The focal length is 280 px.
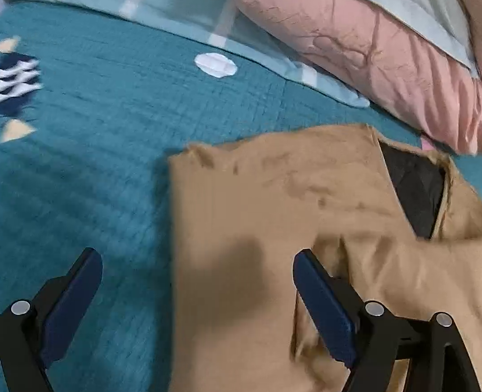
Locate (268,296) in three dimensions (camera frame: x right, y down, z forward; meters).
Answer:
(0.017, 0.058, 0.152)

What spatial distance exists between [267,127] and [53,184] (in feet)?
0.613

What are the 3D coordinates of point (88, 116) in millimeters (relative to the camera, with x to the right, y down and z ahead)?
(-125, -66, 196)

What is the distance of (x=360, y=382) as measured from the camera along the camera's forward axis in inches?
1.95

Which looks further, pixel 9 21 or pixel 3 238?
pixel 9 21

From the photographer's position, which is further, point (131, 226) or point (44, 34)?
point (44, 34)

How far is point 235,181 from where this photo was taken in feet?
0.596

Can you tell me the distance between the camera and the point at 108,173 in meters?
0.184

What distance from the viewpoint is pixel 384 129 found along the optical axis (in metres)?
0.294

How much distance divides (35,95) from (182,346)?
236 millimetres

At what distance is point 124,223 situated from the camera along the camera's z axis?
175 millimetres

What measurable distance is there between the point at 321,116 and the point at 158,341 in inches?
9.88

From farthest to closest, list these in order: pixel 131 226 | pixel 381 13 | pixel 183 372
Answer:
1. pixel 381 13
2. pixel 131 226
3. pixel 183 372

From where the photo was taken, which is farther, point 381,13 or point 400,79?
point 400,79

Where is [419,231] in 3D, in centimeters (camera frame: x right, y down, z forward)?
(17.7, 3.7, 22.8)

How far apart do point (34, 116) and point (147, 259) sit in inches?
6.23

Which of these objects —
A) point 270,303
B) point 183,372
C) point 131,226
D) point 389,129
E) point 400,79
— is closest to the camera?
point 183,372

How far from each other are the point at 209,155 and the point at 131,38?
0.580 ft

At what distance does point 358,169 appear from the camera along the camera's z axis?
22.5 cm

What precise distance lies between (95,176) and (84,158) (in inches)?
0.75

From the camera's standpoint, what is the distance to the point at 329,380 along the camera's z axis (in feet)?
0.454

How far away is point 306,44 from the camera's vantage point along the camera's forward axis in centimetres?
25.0

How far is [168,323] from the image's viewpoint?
0.159 m
